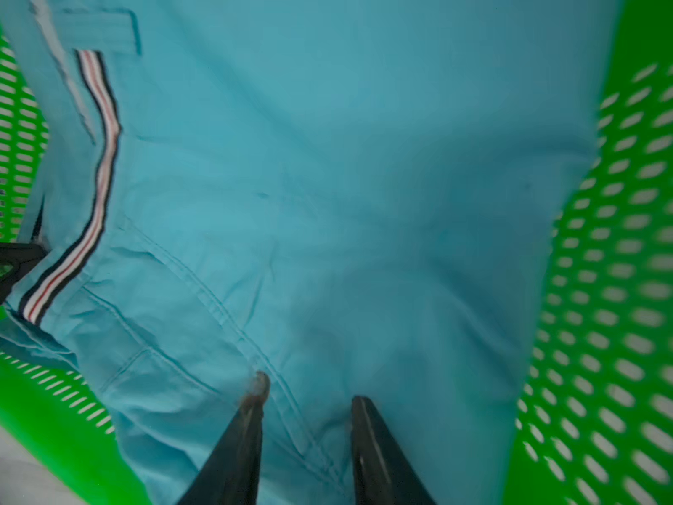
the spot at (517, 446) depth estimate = 11.6 cm
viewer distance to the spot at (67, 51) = 11.7 cm
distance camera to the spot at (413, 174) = 10.7 cm
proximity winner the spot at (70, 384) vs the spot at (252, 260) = the spot at (252, 260)
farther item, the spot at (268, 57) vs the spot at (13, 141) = the spot at (13, 141)
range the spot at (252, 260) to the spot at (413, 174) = 7.2 cm
